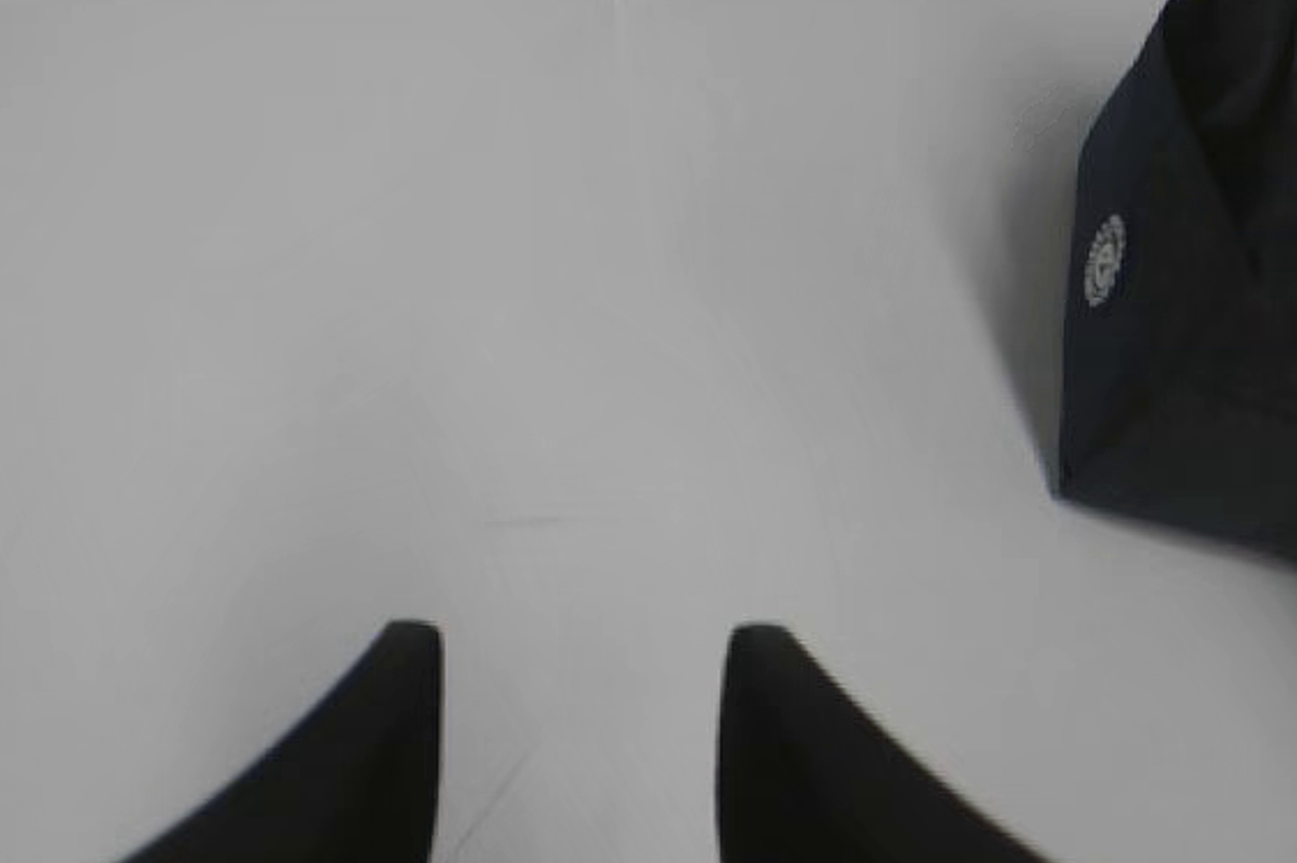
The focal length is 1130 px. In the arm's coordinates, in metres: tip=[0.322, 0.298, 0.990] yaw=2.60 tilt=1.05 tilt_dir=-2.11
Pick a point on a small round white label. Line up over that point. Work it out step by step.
Small round white label: pixel (1106, 261)
Going straight down, the gripper lands: below the image
Gap right in the image: about 0.197 m
Gap up in the image: about 0.249 m
Image right, in the arm's axes = (cos(yaw), sin(yaw)) = (cos(2.60), sin(2.60)) = (-0.857, 0.516)
Image up, in the arm's axes = (-sin(yaw), cos(yaw)) = (-0.516, -0.857)
Move = gap right * image right + gap up * image up = 0.197 * (-0.857, 0.516) + 0.249 * (-0.516, -0.857) = (-0.297, -0.112) m
Goal = tip + move = (0.322, 0.298) + (-0.297, -0.112) = (0.025, 0.186) m
Length of the move = sqrt((-0.297)^2 + (-0.112)^2) = 0.317 m
Lined up before moving (within 0.02 m)? 0.317 >= 0.02, so no
